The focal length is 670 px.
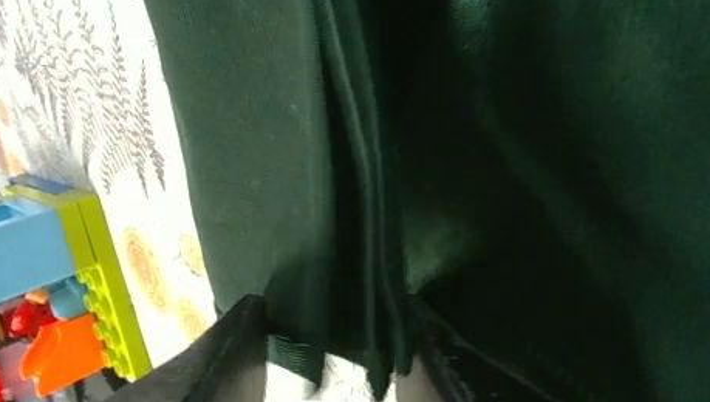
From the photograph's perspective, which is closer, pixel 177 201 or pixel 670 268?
pixel 670 268

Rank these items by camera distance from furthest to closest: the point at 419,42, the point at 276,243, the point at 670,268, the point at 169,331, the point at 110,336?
the point at 110,336
the point at 169,331
the point at 276,243
the point at 419,42
the point at 670,268

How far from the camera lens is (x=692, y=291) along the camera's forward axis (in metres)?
0.095

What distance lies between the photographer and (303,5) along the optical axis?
11.3cm

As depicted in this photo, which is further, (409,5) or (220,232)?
(220,232)

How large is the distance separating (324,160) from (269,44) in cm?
2.4

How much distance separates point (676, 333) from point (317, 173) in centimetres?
6.4

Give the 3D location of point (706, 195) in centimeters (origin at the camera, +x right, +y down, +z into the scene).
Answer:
(4.6, -0.1, 9.0)

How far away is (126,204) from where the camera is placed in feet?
0.918

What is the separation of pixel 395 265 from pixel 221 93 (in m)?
0.053

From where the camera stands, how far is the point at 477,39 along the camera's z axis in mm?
108

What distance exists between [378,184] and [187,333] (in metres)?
0.186

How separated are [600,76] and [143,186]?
0.201m

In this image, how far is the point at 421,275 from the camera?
0.137 m

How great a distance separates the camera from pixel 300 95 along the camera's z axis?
0.397 ft

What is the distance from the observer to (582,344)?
11.4 cm

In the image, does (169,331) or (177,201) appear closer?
(177,201)

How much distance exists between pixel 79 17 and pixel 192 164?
12.9cm

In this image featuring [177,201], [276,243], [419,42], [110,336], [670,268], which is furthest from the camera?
[110,336]

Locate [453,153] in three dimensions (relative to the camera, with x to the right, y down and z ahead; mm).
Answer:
(17, -8, 121)

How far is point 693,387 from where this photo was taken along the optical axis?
0.100 m

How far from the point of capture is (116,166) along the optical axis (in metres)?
0.273

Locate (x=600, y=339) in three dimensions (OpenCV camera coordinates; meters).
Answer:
(0.040, 0.023, 0.111)
